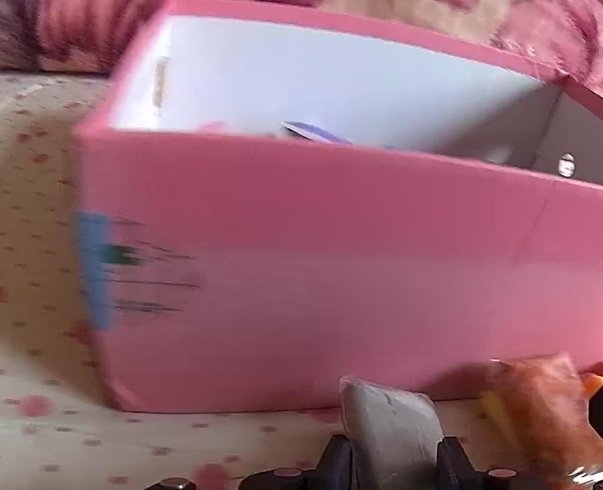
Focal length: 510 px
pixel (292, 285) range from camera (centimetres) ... 15
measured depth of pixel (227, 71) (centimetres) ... 30
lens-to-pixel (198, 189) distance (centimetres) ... 13
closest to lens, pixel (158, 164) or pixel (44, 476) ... pixel (158, 164)
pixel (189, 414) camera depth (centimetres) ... 17
